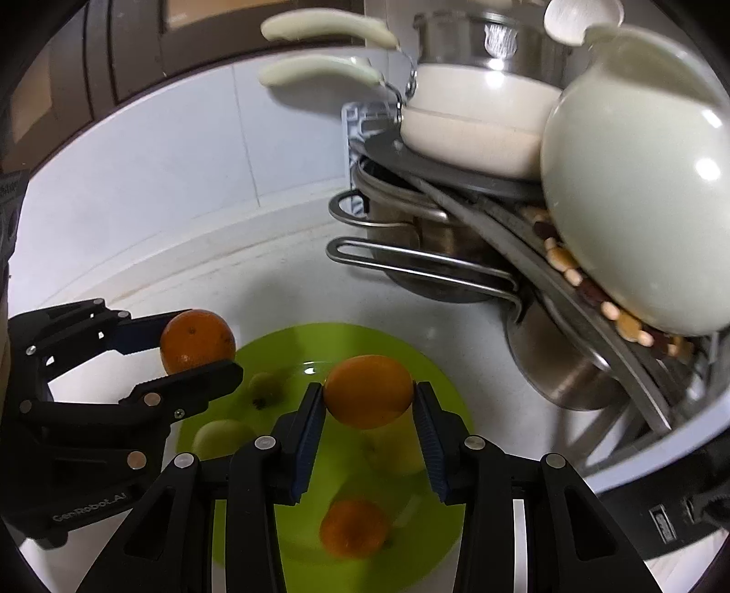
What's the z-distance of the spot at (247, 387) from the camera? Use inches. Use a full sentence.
The camera sees the spot at (247, 387) at a depth of 8.2 inches.
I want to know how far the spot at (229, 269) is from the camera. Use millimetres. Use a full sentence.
The spot at (229, 269) is at a depth of 327 millimetres.
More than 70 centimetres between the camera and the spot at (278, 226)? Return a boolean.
false
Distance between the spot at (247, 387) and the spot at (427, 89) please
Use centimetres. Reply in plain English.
Straight-line distance, the spot at (247, 387) to the spot at (427, 89): 28.4 centimetres.
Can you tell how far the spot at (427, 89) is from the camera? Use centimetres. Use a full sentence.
In this image, the depth of the spot at (427, 89) is roughly 16.8 centimetres.
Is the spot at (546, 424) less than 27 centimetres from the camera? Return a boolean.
true
